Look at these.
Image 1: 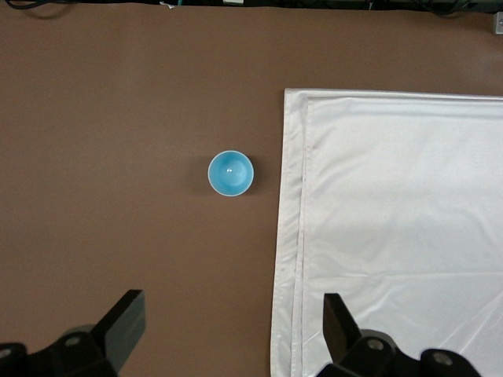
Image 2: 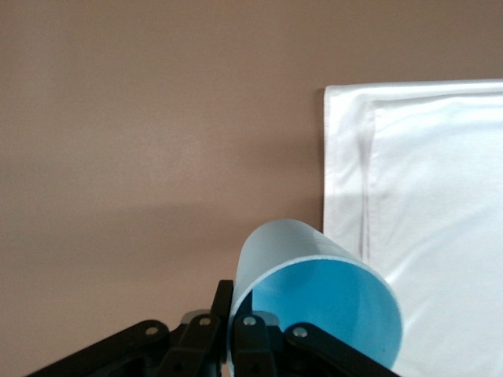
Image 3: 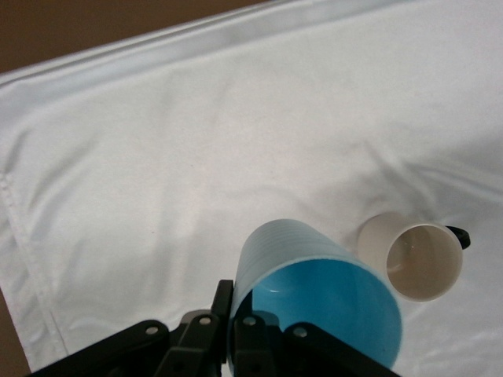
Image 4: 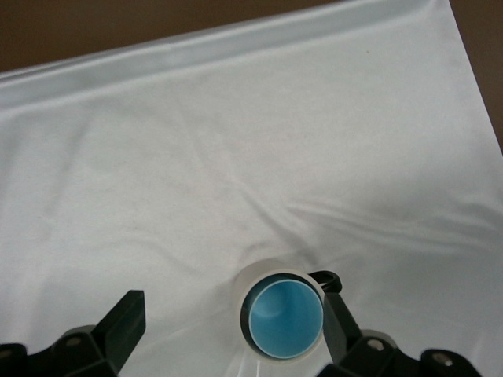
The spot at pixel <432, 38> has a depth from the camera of 17.2 inches.
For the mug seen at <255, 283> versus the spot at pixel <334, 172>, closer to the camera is the mug seen at <255, 283>.
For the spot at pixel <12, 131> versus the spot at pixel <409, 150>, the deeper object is the spot at pixel <409, 150>.
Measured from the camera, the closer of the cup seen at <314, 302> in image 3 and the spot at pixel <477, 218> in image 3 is the cup seen at <314, 302> in image 3.
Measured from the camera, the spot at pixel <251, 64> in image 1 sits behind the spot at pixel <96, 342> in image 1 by 18.5 inches.
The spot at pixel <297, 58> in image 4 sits 15.9 inches from the camera.
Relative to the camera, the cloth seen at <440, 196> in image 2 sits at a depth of 12.3 inches.
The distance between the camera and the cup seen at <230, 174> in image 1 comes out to 23.3 inches.
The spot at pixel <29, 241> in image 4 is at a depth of 13.4 inches.
